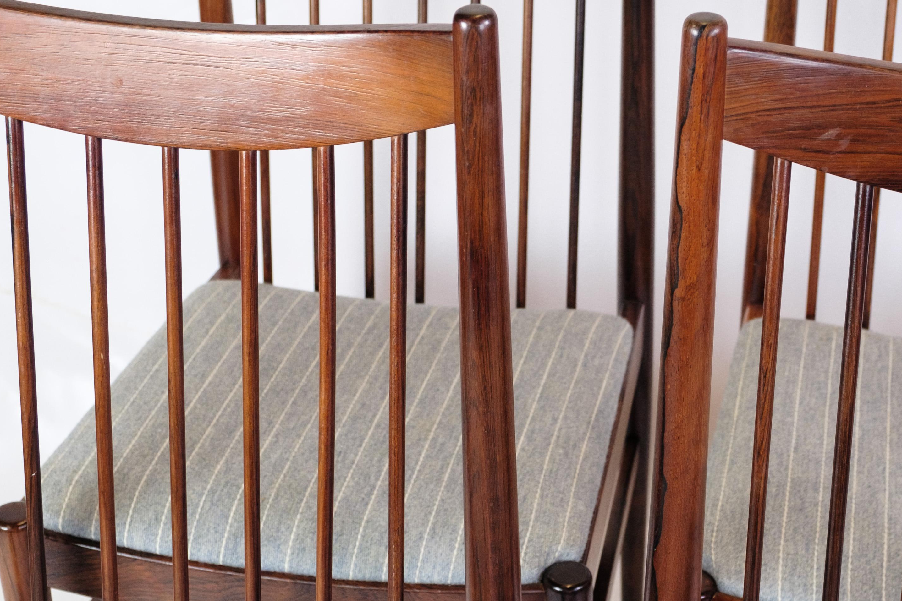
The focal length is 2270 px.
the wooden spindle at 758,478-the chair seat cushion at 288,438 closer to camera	The wooden spindle.
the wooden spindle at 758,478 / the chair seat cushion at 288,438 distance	48 cm.
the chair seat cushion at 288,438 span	46 cm.
